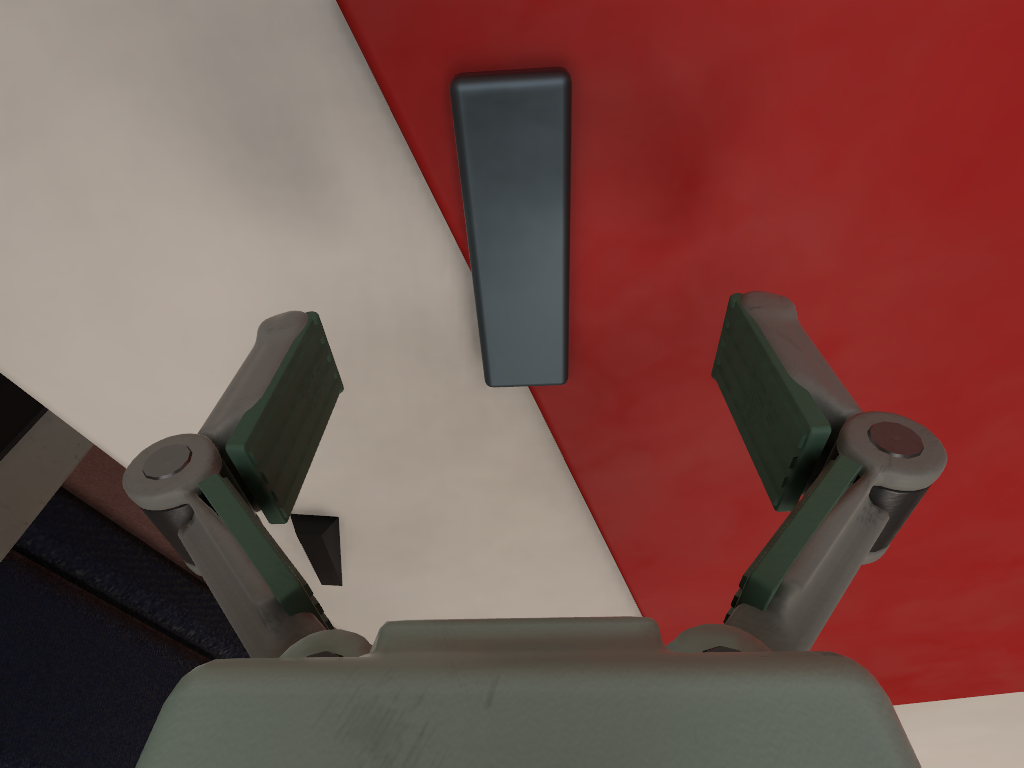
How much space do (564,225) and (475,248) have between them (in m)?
0.026

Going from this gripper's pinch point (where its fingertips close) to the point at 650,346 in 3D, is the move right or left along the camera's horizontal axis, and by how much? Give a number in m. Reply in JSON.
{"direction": "right", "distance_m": 0.045}

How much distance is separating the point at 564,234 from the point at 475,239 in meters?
0.025

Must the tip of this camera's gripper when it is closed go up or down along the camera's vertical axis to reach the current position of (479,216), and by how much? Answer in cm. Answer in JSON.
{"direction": "up", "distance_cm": 3.6}

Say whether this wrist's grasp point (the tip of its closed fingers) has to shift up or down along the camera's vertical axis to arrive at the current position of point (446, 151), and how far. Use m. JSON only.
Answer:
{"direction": "up", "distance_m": 0.052}

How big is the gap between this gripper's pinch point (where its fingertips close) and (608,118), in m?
0.062

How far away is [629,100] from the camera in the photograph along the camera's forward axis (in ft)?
0.451

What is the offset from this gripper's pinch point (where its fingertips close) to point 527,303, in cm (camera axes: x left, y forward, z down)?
(-0.2, 3.5, -1.5)

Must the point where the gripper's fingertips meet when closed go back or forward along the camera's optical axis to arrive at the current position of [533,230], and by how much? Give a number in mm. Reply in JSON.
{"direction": "forward", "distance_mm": 19}

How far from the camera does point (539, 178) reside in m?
0.145

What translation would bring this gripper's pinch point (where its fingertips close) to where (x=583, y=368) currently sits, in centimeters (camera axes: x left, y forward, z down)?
(-2.3, 6.0, 0.5)

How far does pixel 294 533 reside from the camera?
281mm

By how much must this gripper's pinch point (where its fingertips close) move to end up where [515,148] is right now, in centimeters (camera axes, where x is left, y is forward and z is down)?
(0.2, 0.4, -5.0)

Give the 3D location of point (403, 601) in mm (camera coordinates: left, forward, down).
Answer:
(65, 328, 131)

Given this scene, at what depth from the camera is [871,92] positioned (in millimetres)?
136

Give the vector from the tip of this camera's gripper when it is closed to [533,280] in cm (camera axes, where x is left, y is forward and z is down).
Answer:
(-0.4, 2.9, -2.1)

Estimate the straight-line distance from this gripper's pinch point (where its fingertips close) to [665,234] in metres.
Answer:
0.060

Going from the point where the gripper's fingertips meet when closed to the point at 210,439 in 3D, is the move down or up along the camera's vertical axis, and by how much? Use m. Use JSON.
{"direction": "down", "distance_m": 0.021}

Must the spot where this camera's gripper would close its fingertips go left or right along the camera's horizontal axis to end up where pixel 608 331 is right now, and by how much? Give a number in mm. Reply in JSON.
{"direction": "right", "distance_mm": 30}

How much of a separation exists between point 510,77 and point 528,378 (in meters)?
0.094
